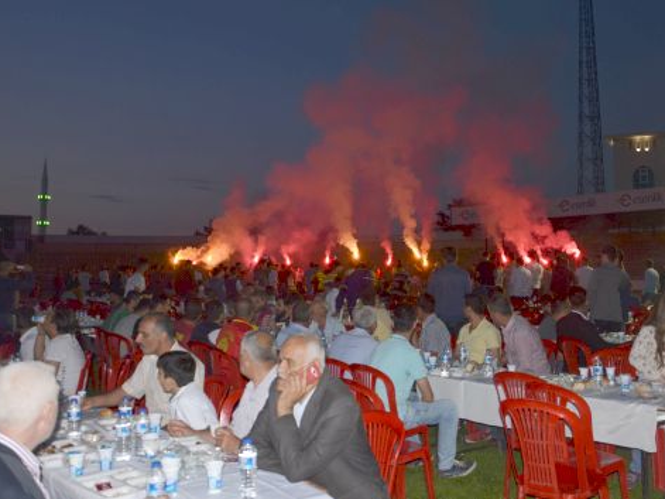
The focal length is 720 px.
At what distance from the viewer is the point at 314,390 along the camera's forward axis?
11.4 ft

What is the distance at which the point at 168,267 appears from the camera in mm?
34908

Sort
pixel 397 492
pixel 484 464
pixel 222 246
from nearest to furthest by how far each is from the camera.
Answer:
pixel 397 492, pixel 484 464, pixel 222 246

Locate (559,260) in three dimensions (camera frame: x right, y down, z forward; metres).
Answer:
(4.92, 0.25, 15.37)

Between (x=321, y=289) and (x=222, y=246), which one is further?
(x=222, y=246)

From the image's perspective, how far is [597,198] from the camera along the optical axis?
28289 millimetres

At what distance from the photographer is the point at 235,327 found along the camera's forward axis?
7528 millimetres

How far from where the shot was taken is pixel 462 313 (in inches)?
405

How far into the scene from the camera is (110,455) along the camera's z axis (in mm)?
3547

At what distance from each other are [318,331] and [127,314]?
2.56 m

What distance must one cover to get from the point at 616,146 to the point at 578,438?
134 ft

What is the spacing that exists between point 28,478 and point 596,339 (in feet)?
20.0

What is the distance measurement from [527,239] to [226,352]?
79.0 ft

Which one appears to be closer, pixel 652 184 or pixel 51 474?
pixel 51 474

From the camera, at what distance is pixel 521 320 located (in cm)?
648

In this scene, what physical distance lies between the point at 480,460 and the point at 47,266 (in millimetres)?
33726

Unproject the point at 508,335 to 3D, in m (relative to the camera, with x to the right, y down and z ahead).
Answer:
(1.59, 0.78, 6.43)

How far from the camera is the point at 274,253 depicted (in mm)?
35721

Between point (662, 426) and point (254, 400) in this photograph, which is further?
point (662, 426)

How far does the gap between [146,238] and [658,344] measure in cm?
3693

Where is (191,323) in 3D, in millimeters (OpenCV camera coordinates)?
(-1651, 862, 8607)

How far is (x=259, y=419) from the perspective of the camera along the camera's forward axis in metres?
3.92

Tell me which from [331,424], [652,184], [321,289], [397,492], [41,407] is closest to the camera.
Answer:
[41,407]
